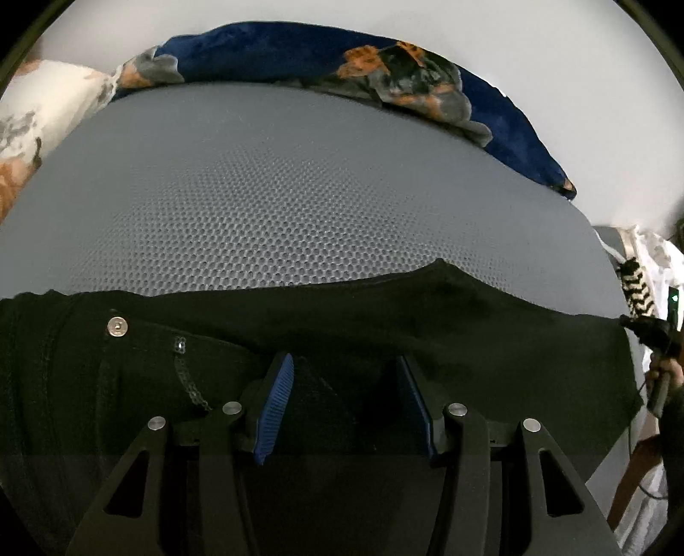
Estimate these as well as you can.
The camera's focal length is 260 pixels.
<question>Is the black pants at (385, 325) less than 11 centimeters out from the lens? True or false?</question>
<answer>false</answer>
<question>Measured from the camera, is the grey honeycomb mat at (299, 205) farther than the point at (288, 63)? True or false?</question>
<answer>false</answer>
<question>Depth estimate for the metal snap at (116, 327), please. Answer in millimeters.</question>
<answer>It's roughly 90 millimeters from the lens.</answer>
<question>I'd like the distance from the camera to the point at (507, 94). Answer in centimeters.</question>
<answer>Close to 34.8 centimeters.</answer>
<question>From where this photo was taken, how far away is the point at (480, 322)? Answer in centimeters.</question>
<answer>Estimated at 17.3 centimeters.</answer>
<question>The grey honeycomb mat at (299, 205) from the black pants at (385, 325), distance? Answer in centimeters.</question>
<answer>About 11.2 centimeters, straight-line.</answer>
